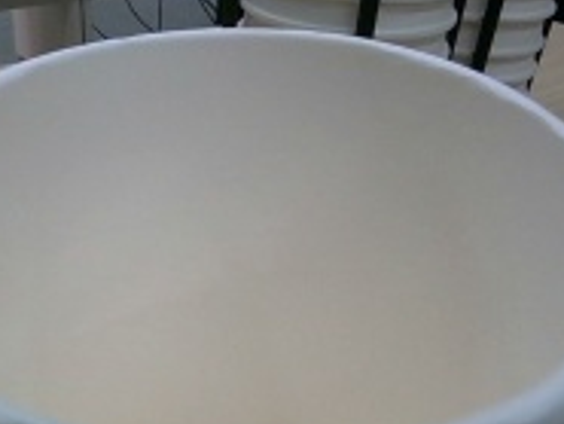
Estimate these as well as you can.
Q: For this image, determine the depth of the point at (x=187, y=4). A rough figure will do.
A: 185 cm
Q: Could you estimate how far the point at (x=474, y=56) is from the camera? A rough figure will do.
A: 32 cm
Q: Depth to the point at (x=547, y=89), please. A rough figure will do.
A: 47 cm
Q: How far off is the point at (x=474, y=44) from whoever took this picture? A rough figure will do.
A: 32 cm
